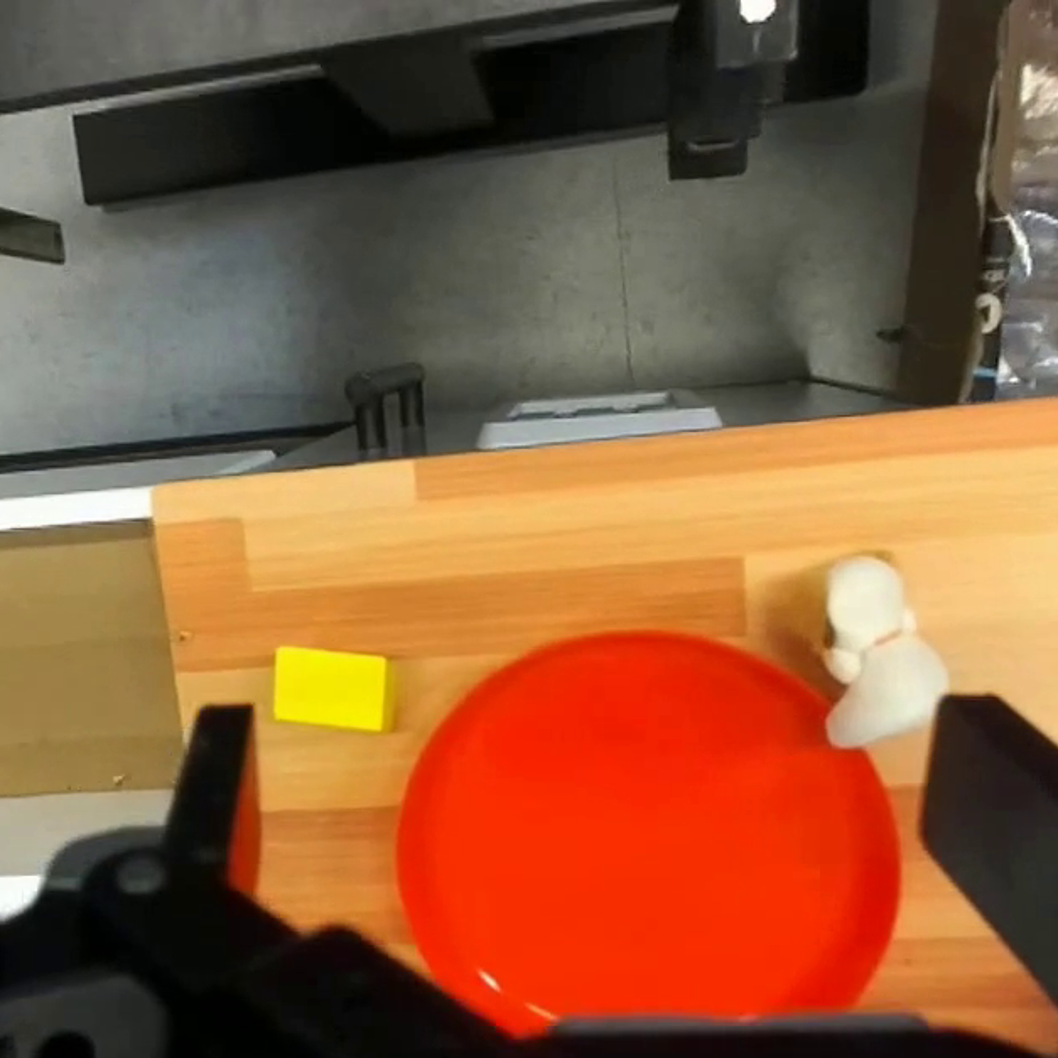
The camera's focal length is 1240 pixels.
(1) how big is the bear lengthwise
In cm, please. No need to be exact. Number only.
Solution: 6
